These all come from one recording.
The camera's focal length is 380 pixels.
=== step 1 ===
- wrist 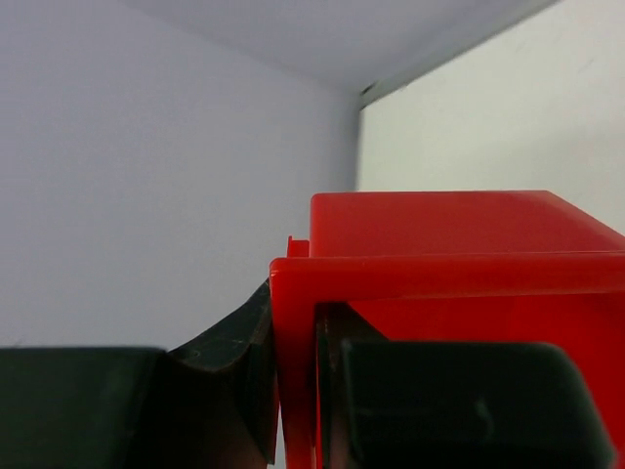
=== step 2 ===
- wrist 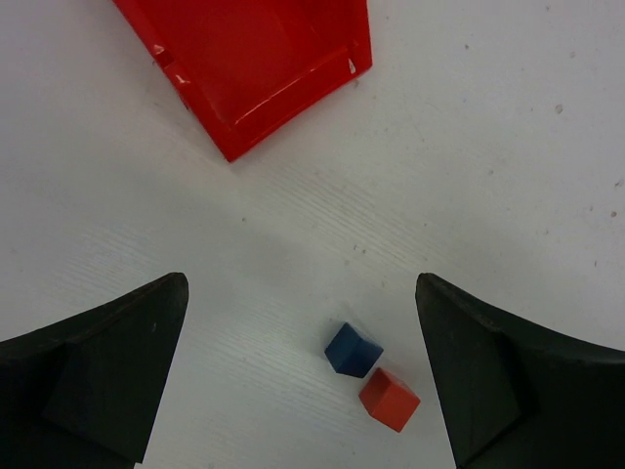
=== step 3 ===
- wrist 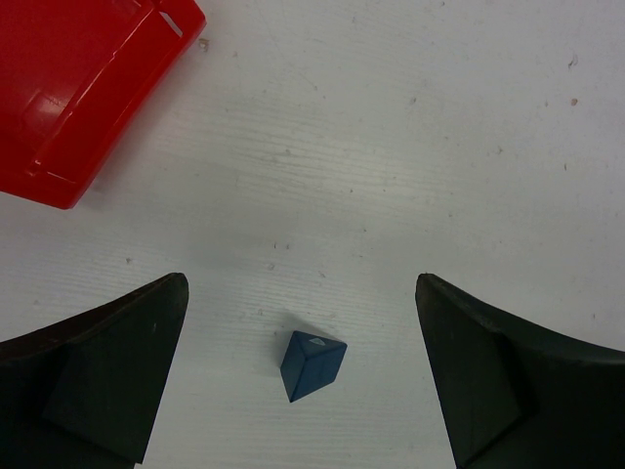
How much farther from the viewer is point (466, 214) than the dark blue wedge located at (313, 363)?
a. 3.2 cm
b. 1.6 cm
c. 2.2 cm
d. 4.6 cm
d.
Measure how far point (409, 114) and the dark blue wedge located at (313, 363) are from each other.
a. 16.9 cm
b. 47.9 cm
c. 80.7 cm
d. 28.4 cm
a.
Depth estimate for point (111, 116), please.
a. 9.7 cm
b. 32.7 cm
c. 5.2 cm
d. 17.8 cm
d.
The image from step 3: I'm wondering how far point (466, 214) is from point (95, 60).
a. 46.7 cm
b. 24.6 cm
b.
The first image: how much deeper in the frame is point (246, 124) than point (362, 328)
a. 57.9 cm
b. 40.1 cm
b.
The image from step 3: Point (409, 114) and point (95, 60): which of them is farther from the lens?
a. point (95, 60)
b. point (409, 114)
b.
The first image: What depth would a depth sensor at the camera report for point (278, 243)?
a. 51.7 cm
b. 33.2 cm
a.
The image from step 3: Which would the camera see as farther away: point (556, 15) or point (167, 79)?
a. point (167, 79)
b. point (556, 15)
b.
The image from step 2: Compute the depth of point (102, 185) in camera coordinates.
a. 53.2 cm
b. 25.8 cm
b.
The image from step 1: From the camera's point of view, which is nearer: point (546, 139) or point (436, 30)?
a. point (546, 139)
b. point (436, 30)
a.
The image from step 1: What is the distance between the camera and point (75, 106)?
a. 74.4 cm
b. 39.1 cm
b.
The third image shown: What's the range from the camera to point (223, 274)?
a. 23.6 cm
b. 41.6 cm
a.
